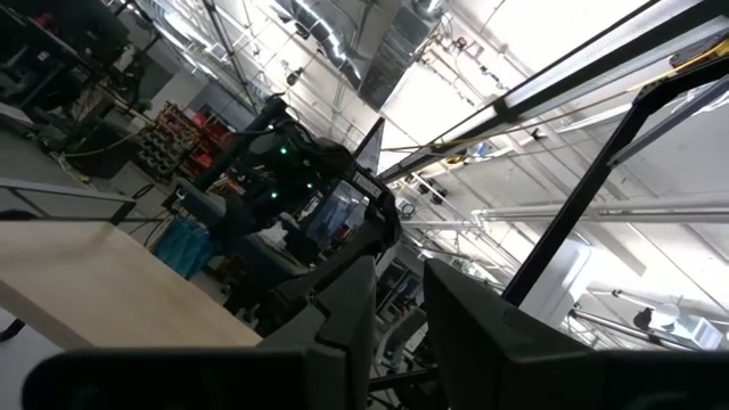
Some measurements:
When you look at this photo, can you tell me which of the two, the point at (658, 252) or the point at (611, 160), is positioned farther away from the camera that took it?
the point at (658, 252)
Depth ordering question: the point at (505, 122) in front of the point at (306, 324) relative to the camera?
no
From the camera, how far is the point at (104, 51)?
3.27 m
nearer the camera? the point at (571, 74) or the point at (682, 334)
the point at (571, 74)
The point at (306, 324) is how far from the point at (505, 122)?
2.38 m
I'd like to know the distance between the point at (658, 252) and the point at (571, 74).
2.47 m
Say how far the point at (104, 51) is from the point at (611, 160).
4.02 m
